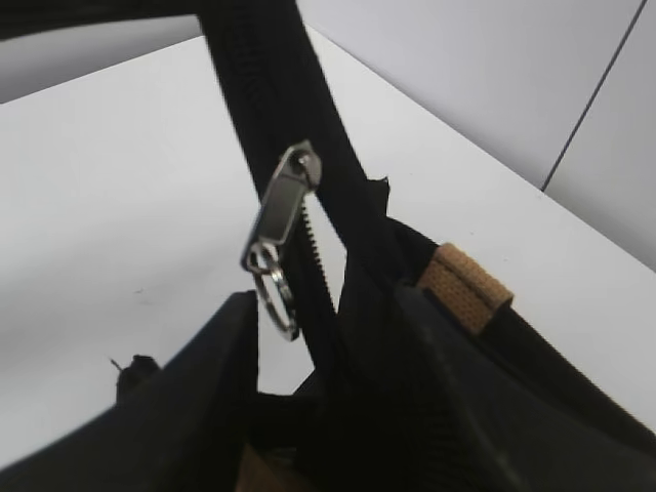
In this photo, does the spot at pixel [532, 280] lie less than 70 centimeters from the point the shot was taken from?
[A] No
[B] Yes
B
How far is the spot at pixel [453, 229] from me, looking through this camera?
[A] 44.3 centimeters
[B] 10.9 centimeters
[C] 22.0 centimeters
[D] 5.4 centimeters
A
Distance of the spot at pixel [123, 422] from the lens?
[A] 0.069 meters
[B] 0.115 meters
A
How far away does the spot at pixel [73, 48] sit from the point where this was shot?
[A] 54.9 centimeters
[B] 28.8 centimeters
A
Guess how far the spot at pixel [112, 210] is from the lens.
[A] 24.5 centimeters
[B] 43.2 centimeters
B
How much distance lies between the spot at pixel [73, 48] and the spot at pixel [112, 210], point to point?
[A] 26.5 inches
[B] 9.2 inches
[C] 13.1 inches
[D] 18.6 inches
B
